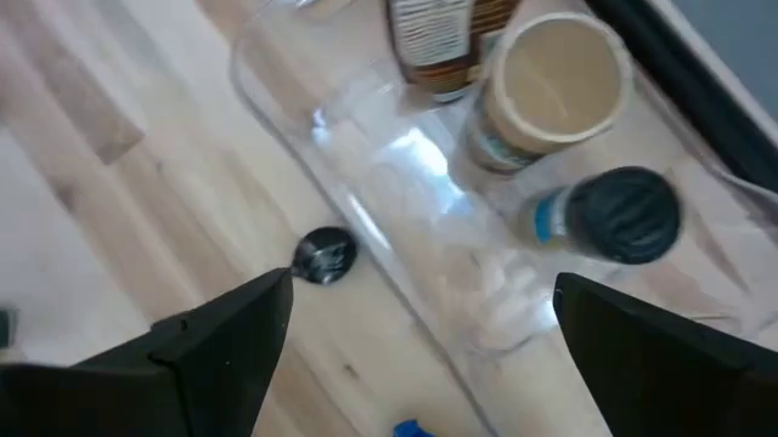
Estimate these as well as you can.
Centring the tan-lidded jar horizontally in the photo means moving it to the left.
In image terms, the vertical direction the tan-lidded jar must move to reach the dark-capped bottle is down.
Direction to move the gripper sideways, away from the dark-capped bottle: left.
